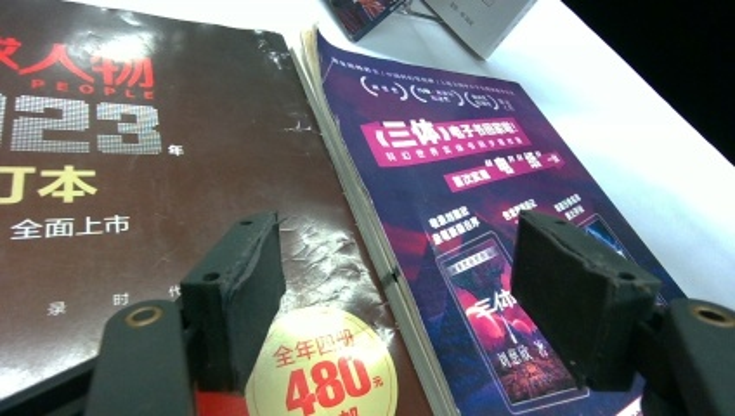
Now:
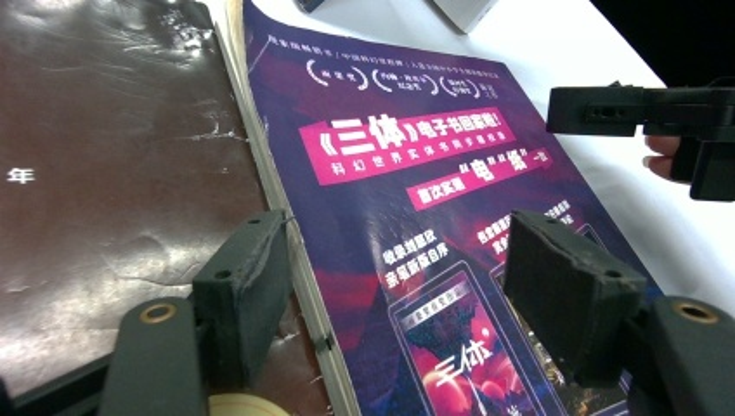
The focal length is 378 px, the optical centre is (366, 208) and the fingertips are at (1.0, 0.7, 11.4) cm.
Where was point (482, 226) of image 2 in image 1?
[506, 207]
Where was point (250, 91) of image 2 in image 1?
[324, 97]
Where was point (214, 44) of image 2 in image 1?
[290, 63]
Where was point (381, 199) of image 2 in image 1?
[425, 181]
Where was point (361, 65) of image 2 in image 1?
[401, 81]
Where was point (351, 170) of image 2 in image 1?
[400, 158]
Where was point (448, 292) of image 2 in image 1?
[481, 252]
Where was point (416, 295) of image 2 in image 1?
[457, 252]
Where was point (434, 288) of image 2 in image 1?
[470, 249]
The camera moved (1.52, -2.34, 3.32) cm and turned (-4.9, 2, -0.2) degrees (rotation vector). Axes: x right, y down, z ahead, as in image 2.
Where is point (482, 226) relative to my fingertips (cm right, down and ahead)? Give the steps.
In image 1: (506, 207)
Lens distortion: small
With the camera's turn undone = (506, 207) rotated by (4.9, -2, 0.2) degrees = (492, 175)
Shift in y = 175 - 226 = -51 px
Pixels from centre = 175 - 208 = -33 px
Depth = (focal length * move down - pixels from centre * move ahead) / shift = (378 * (-2.34) - (-33) * 3.32) / (-51) = (-884.52 - (-109.56)) / (-51) = -774.96 / (-51) = 15.2 cm
Right of the camera = (x - centre x) * depth / focal length = (482 - 366) * 15.2 / 378 = 4.7 cm
Down from the camera = (y - centre y) * depth / focal length = (226 - 208) * 15.2 / 378 = 0.7 cm
Offset = (right, down, depth) - fingertips = (4.7, 0.7, 15.2) - (1.0, 0.7, 11.4) = (3.7, 0.0, 3.8) cm
If I closed now, would that point be between the fingertips? no
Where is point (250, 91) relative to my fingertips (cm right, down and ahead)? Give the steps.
In image 1: (324, 97)
Lens distortion: small
With the camera's turn undone = (324, 97) rotated by (4.9, -2, 0.2) degrees = (310, 60)
Shift in x = 310 - 250 = 60 px
Pixels from centre = 310 - 366 = -56 px
Depth = (focal length * move right - pixels from centre * move ahead) / shift = (378 * 1.52 - (-56) * 3.32) / 60 = (574.56 - (-185.92)) / 60 = 760.48 / 60 = 12.7 cm
Right of the camera = (x - centre x) * depth / focal length = (250 - 366) * 12.7 / 378 = -3.9 cm
Down from the camera = (y - centre y) * depth / focal length = (91 - 208) * 12.7 / 378 = -3.9 cm
Offset = (right, down, depth) - fingertips = (-3.9, -3.9, 12.7) - (1.0, 0.7, 11.4) = (-4.9, -4.6, 1.3) cm
If I closed now, would that point be between the fingertips? no
